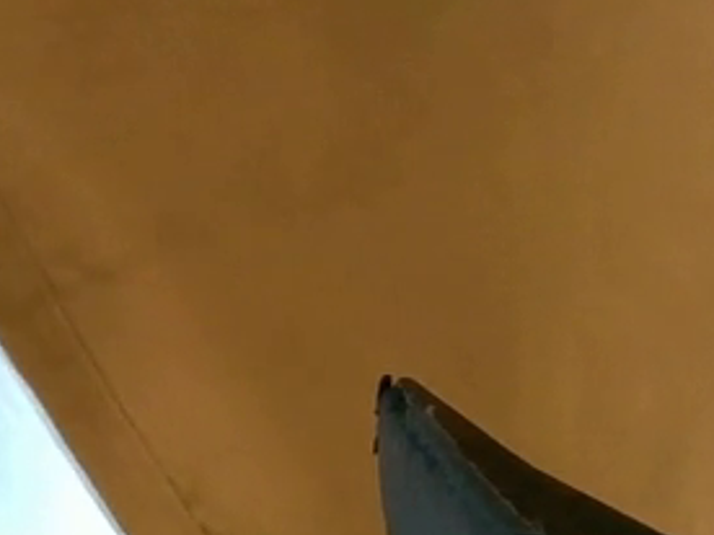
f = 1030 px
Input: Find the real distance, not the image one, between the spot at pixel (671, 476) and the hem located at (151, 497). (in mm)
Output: 140 mm.
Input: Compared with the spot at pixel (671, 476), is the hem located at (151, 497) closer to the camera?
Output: Yes.
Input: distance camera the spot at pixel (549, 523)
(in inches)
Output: 4 in.
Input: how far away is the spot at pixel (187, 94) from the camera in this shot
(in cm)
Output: 22 cm.
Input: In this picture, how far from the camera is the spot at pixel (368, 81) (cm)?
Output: 23 cm.
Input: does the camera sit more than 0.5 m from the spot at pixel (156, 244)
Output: No.
